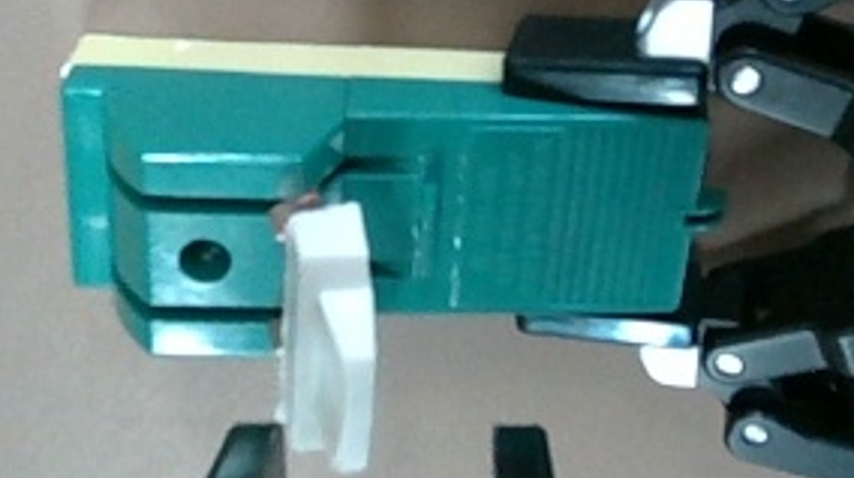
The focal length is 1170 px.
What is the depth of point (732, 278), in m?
0.245
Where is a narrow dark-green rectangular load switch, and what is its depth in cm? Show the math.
Location: (503, 199)
Edges: (70, 195), (711, 195)
Size in the image = 711 - 70 = 641 px
True size ≈ 12.0 cm
Depth = focal length * true size / size in the image = 1170 * 12.0 / 641 = 21.9 cm
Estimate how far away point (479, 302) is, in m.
0.223
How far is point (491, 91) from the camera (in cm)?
21.6
